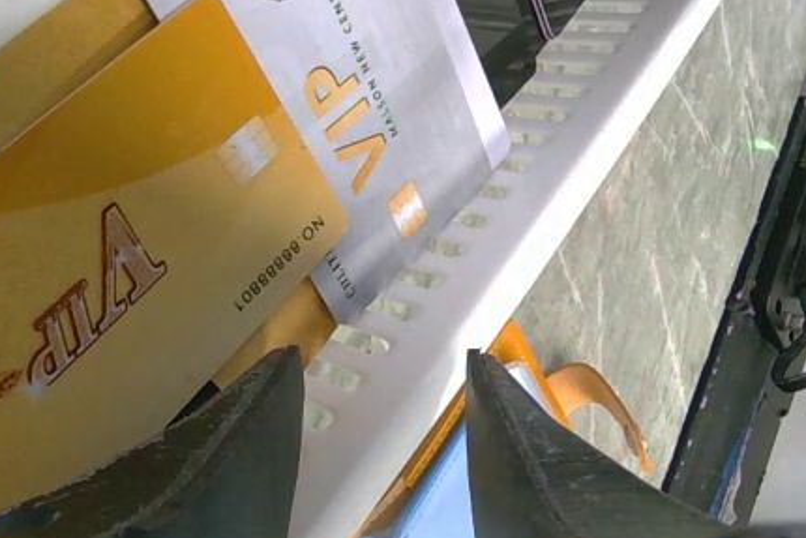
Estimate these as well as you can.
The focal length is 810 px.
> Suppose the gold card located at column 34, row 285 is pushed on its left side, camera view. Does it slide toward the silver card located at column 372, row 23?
Yes
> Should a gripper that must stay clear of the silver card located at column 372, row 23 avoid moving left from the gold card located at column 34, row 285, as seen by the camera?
No
